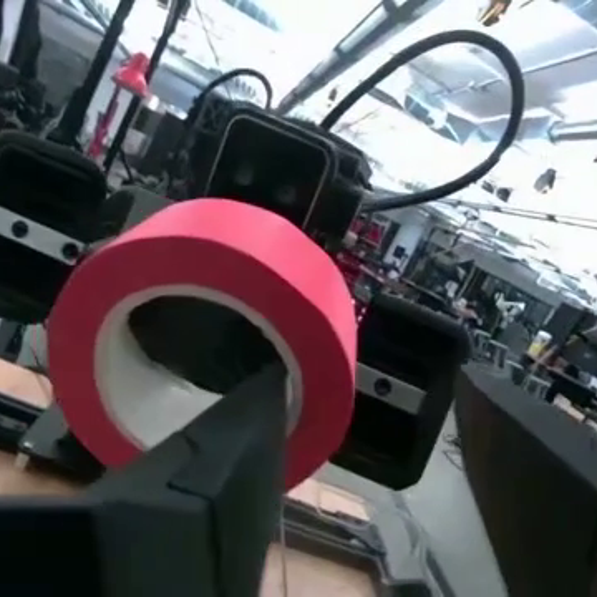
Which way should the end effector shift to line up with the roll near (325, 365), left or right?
Left.
